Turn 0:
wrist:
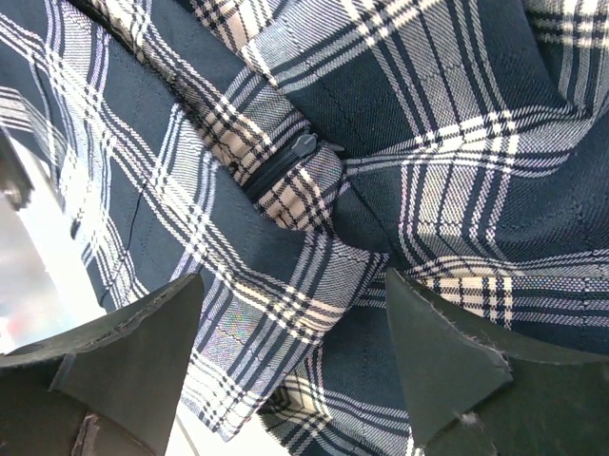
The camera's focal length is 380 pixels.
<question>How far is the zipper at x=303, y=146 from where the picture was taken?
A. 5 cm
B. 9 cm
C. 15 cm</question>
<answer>C</answer>
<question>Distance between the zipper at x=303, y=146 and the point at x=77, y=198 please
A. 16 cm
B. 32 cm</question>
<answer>A</answer>
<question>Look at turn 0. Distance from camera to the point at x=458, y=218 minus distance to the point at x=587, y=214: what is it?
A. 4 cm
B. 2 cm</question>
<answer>B</answer>
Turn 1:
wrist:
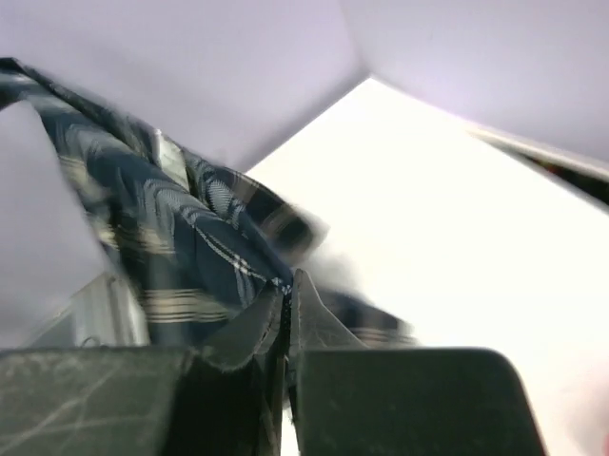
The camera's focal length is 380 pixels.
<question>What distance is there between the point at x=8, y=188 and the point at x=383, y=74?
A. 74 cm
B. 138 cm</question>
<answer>A</answer>
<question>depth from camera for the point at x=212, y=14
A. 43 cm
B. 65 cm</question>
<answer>B</answer>
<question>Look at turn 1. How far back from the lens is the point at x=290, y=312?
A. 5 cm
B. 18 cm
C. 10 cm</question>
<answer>C</answer>
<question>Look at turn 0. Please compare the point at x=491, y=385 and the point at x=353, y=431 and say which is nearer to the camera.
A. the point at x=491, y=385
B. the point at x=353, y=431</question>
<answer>A</answer>
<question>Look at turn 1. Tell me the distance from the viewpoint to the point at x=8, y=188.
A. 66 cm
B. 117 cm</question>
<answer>A</answer>
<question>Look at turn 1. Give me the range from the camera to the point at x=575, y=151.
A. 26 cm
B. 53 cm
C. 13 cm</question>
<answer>B</answer>
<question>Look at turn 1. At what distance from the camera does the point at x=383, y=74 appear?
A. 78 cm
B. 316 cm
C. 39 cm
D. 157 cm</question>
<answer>A</answer>
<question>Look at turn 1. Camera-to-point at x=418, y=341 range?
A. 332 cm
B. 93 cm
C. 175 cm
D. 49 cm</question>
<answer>D</answer>
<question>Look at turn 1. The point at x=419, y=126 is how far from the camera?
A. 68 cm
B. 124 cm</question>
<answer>A</answer>
